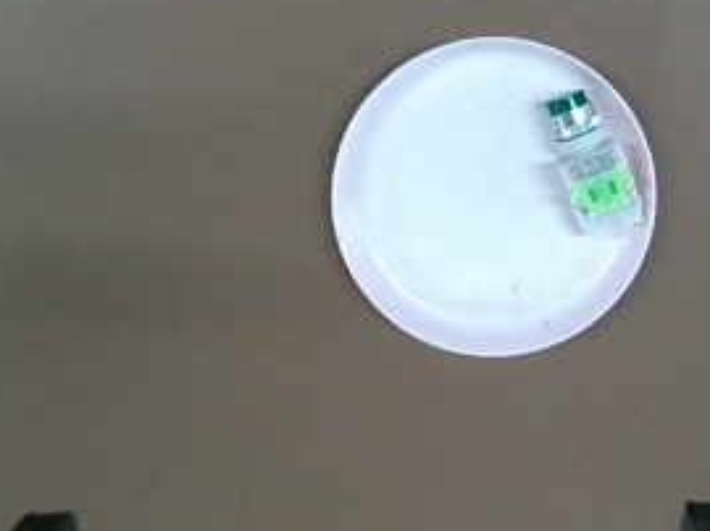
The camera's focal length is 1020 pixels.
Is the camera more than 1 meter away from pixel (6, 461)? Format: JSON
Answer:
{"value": false}
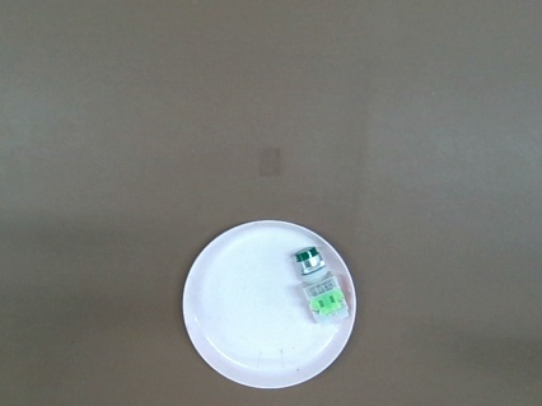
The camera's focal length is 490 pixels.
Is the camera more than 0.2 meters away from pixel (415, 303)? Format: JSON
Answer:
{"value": true}
